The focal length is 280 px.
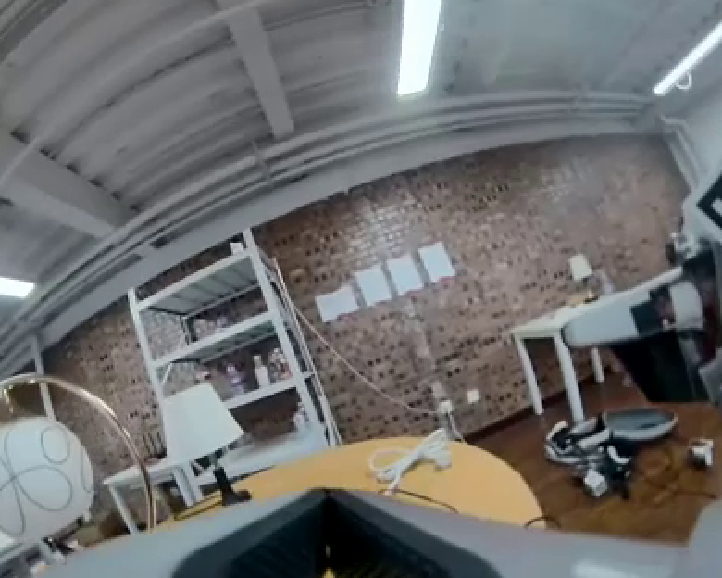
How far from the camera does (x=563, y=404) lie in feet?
5.921

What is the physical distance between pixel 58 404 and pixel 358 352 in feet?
10.178

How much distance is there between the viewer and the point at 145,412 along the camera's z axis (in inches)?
67.86

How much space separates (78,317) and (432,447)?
3174 millimetres

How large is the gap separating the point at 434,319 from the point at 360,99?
1724 mm

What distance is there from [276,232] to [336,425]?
154.4 centimetres

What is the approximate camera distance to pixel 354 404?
186.5 centimetres

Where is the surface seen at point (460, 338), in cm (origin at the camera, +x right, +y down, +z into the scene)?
(73.3, 34.0, 200.8)

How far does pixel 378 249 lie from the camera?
213.4 centimetres

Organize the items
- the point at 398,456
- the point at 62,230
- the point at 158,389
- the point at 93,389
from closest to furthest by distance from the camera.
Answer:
1. the point at 398,456
2. the point at 158,389
3. the point at 62,230
4. the point at 93,389

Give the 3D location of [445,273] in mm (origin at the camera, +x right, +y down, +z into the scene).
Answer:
(628, -126, 2114)

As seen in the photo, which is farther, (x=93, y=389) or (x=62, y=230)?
(x=93, y=389)

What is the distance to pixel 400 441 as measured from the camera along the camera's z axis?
0.719m

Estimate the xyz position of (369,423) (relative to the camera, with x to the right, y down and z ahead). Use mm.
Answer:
(83, 951, 1834)

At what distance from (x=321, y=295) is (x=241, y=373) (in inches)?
32.97

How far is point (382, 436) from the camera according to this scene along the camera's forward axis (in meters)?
1.814

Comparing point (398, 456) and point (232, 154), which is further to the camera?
point (232, 154)

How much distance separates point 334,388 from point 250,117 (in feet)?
6.602

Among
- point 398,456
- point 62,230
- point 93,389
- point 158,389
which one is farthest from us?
point 93,389

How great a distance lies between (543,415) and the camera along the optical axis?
179.0 cm

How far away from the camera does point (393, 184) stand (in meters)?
2.265

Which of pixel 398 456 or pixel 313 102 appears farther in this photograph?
pixel 313 102

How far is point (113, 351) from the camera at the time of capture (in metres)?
1.827
